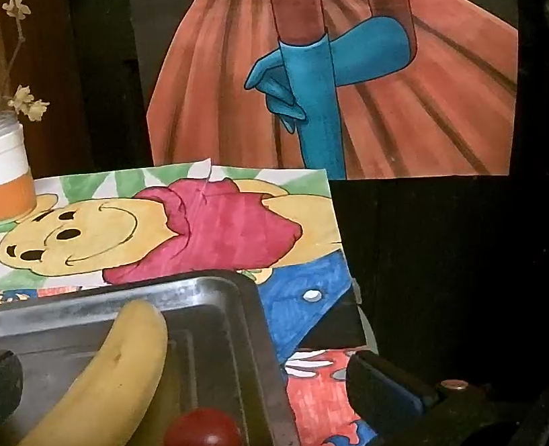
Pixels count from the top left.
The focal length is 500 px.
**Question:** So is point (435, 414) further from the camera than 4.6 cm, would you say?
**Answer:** Yes.

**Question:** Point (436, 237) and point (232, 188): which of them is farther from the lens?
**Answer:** point (436, 237)

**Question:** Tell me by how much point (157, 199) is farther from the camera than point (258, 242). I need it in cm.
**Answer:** 7.7

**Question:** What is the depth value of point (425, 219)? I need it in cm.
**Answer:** 81.9

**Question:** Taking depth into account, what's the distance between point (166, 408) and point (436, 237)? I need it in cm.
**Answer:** 69.0

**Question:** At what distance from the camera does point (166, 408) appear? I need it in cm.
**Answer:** 22.9

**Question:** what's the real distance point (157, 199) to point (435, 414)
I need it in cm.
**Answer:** 43.5

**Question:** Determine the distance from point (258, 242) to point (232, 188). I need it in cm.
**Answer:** 11.1

